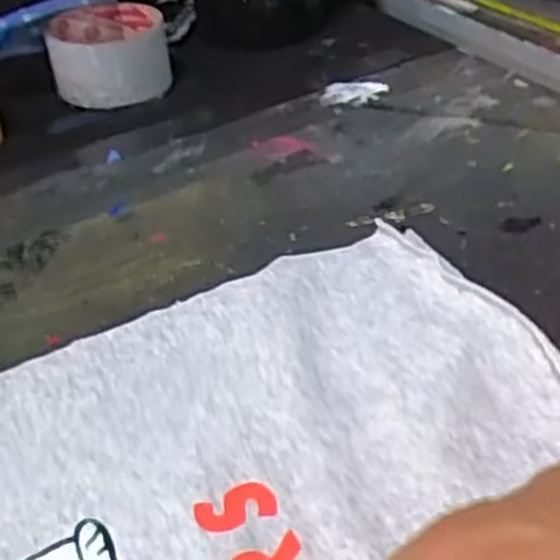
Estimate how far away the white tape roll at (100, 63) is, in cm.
60.2
